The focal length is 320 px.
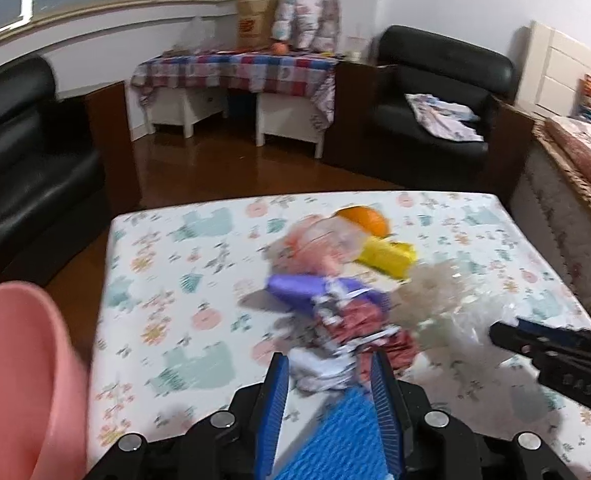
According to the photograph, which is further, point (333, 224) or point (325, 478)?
point (333, 224)

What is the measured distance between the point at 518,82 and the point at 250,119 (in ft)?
5.742

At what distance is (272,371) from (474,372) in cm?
19.1

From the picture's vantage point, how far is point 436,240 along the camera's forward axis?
336 millimetres

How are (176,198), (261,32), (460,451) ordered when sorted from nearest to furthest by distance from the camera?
(460,451) < (176,198) < (261,32)

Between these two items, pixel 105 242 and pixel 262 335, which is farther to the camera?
pixel 105 242

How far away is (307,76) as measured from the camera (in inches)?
53.07

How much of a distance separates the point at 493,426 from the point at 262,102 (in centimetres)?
166.7

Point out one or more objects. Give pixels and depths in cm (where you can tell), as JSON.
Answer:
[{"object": "purple wrapper", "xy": [308, 288], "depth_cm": 23.7}, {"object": "blue foam net", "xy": [333, 464]}]

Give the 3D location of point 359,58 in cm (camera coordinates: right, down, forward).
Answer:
(26.3, -84.5, 125.8)

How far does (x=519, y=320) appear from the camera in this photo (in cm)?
19.6

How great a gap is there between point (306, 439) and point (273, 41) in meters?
1.868

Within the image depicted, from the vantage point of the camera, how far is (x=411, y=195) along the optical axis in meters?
0.387

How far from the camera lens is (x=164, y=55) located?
1.725 metres

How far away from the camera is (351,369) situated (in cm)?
19.8

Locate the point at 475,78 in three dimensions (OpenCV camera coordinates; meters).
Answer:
(0.948, -0.932, 1.369)

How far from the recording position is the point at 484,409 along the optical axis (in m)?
0.179

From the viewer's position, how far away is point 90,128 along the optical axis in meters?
0.863
